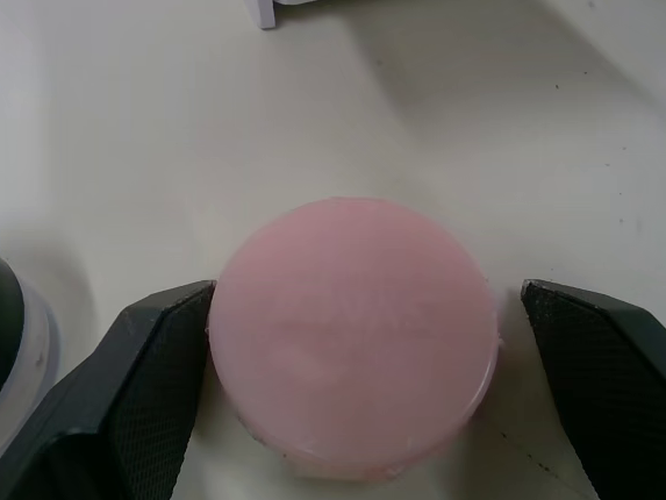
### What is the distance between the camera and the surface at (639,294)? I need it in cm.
10.0 centimetres

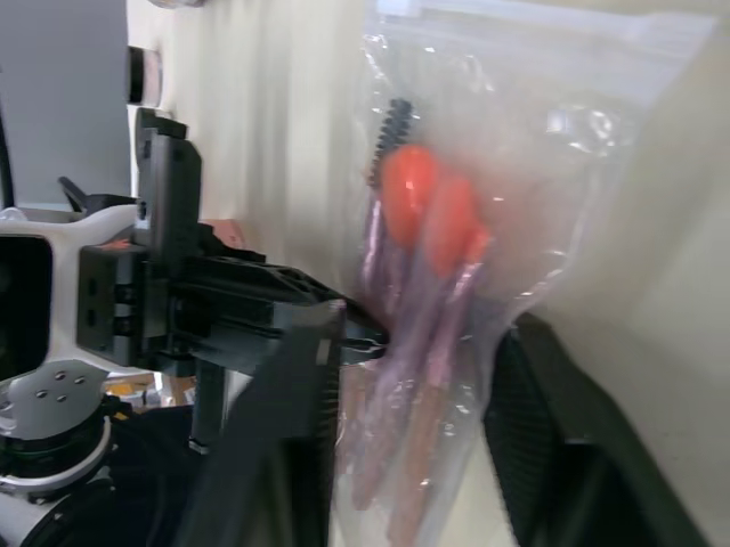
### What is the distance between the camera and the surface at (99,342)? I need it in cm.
14.3 centimetres

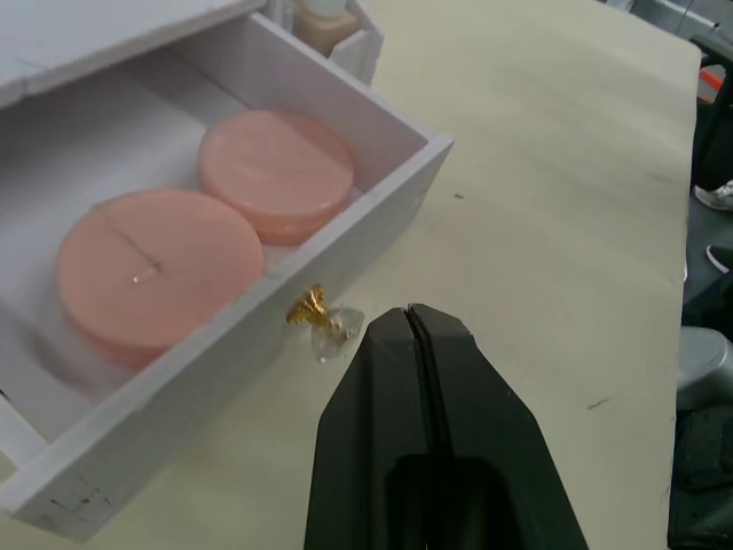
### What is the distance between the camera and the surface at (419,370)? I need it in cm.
7.1 centimetres

